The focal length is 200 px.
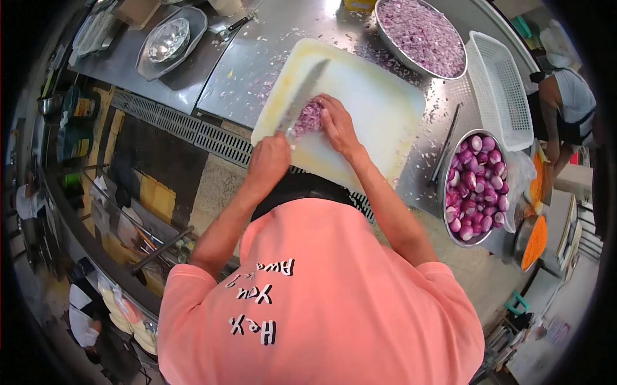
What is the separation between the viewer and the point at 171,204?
1467 millimetres

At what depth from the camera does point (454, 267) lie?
193.7 cm

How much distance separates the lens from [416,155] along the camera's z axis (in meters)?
0.504

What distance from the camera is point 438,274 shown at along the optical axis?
0.237 meters

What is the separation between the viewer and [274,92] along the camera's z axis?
1.458ft

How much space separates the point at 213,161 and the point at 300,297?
1.465 metres

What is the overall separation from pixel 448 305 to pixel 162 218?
6.792ft

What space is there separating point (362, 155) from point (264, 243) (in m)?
0.274

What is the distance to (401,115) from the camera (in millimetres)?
460

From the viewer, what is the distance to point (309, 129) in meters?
0.457

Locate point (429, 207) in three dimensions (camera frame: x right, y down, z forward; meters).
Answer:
(0.394, 0.050, 0.555)

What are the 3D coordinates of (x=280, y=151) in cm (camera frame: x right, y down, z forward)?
(-5.0, -7.4, 35.6)

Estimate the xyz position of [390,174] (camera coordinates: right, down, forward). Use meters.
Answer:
(0.215, -0.045, 0.484)

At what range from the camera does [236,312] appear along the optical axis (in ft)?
0.541

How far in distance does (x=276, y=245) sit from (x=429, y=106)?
578 mm

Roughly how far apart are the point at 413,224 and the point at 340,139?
0.758ft

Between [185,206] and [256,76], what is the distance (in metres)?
1.431

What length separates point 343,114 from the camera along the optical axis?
1.321 feet
